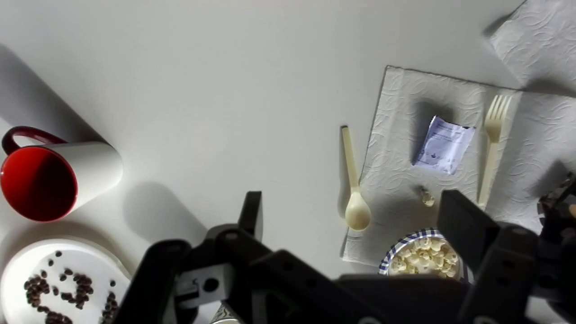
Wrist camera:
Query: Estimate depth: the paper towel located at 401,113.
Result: About 0.439 m.
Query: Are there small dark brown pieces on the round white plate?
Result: Yes, there are.
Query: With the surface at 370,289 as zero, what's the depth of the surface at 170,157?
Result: About 0.380 m.
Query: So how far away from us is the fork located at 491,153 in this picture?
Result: About 0.441 m.
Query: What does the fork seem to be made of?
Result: It seems to be made of pale wood or plastic.
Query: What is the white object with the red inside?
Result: It is a mug lying on its side or tilted toward the camera.
